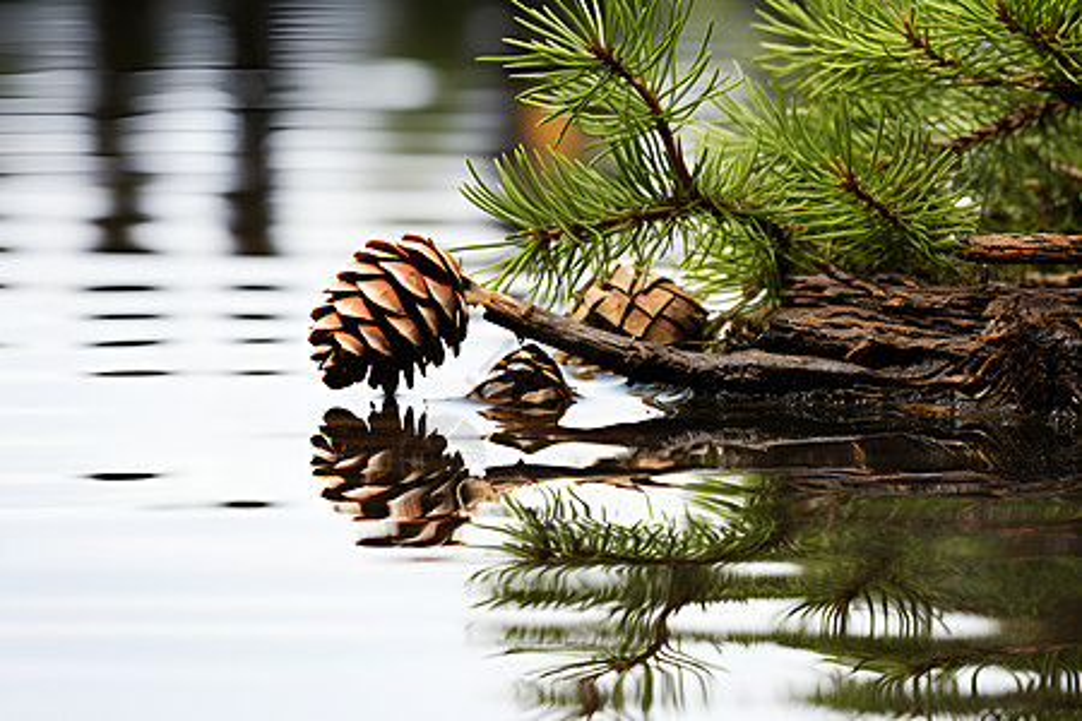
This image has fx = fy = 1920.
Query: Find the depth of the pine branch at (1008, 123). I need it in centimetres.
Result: 74.3 centimeters
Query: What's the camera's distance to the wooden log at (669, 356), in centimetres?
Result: 63.4 centimeters
